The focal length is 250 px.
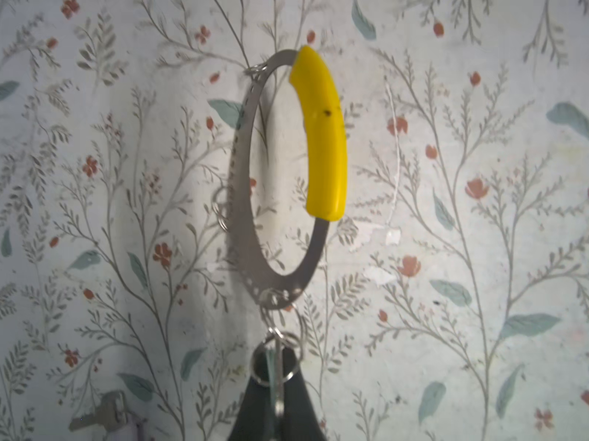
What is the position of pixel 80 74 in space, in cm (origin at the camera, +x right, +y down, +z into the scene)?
(-17.4, -11.1, 18.7)

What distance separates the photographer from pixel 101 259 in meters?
0.178

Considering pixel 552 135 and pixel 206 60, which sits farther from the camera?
pixel 206 60

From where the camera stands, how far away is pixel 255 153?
170 mm

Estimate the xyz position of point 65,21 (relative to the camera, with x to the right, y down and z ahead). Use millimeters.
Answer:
(-191, -155, 191)

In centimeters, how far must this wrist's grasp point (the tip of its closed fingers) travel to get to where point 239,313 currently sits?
7.8

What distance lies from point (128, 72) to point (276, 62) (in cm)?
11.7

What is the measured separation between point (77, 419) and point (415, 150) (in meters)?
0.299

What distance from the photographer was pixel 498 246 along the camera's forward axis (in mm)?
153

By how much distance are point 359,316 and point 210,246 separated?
10.7 cm

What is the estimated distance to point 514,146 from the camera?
15.4 cm

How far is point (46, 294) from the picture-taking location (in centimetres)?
18.1

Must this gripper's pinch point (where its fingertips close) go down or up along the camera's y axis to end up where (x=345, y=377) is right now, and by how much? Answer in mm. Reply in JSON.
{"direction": "down", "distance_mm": 40}

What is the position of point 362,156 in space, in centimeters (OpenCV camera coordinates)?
(4.2, -3.9, 16.3)

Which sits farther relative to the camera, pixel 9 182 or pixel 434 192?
pixel 9 182

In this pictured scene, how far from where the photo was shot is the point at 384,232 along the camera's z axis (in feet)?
0.522

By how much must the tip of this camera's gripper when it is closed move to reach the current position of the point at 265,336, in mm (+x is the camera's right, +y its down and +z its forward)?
(-11, 20, 68)

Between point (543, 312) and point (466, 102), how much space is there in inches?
4.70

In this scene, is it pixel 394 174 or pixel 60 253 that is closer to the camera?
pixel 394 174

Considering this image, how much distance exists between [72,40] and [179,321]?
0.229m

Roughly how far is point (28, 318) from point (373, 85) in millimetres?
307

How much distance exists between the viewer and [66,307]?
0.179 meters

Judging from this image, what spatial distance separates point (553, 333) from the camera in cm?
14.8

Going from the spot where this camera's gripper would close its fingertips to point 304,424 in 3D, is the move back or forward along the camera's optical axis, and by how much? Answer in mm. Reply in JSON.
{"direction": "back", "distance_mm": 32}

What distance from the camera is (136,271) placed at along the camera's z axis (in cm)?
17.4
